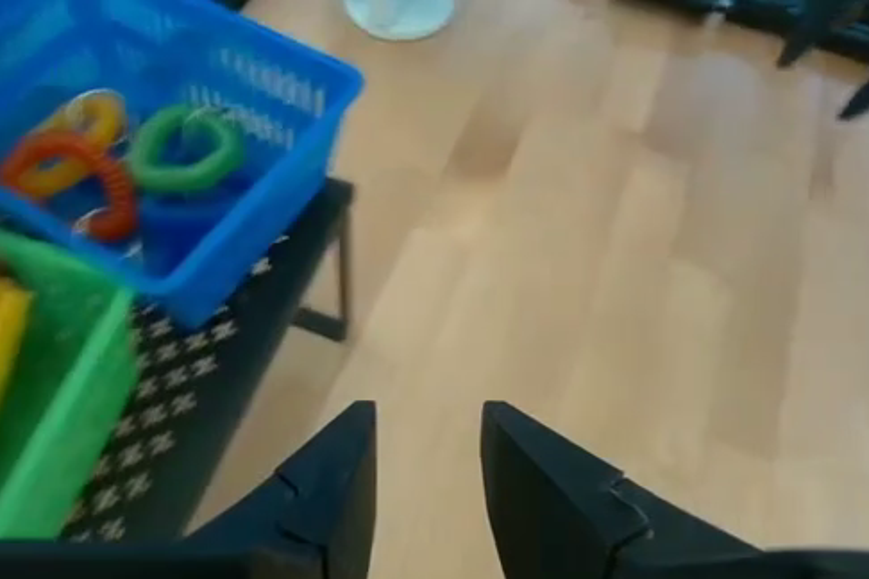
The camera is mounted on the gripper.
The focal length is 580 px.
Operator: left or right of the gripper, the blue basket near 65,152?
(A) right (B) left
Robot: B
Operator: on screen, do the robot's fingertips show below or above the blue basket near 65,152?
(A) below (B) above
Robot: A
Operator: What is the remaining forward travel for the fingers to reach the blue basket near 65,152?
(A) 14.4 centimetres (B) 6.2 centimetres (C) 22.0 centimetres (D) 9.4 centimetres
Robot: A
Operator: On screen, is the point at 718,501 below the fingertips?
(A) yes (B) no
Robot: A
